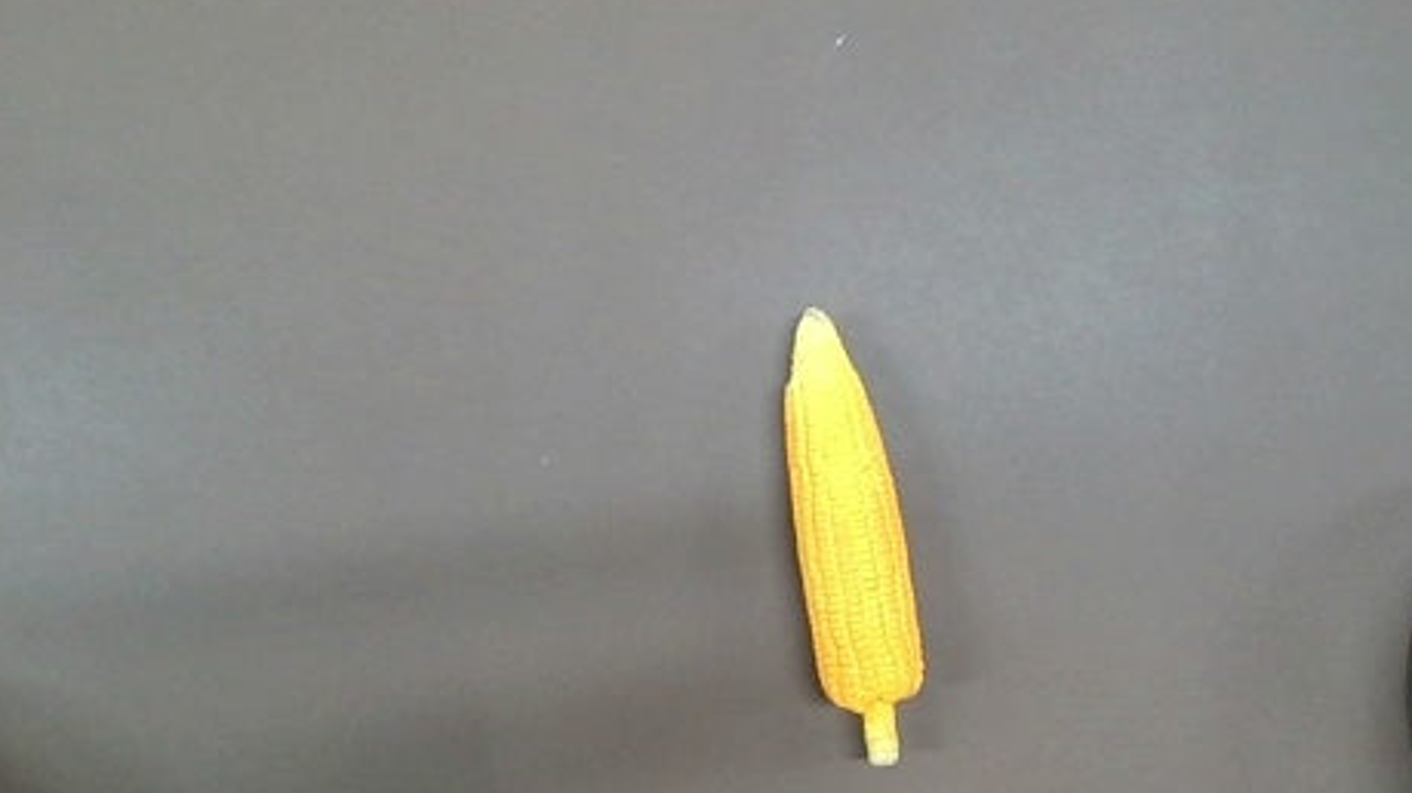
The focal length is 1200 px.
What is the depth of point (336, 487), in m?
0.560
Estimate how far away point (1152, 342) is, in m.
0.554
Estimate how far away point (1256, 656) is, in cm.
56.7
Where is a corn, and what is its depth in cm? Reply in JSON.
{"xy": [853, 557], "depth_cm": 51.9}
